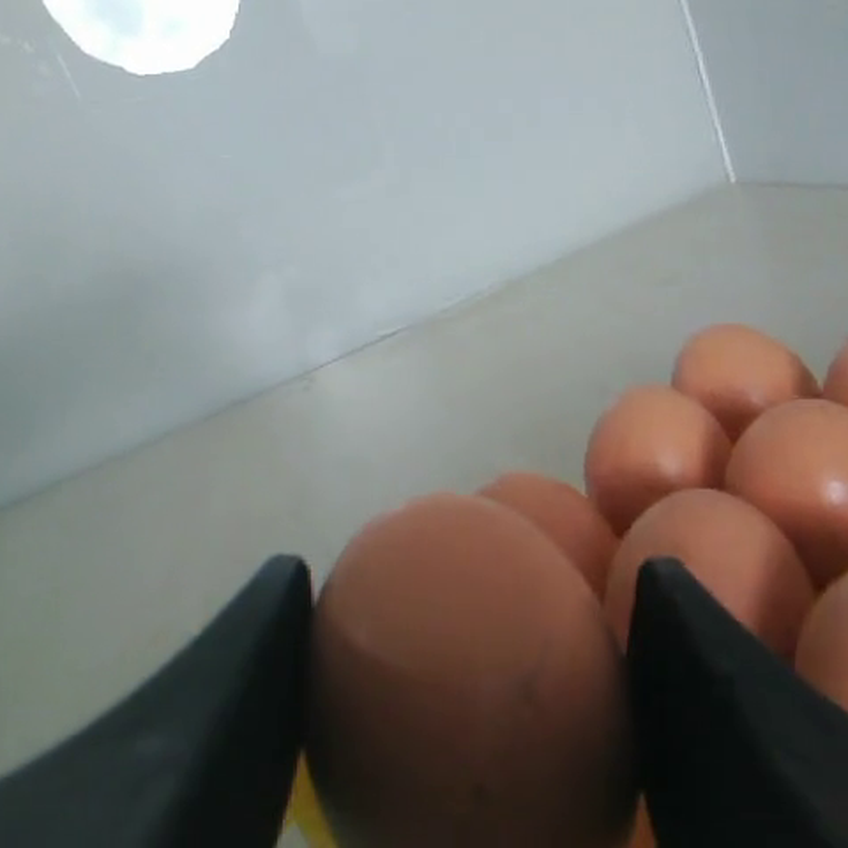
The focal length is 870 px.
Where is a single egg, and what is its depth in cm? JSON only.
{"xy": [458, 707], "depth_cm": 9.0}
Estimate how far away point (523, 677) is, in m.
0.09
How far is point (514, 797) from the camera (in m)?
0.09
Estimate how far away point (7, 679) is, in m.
0.41
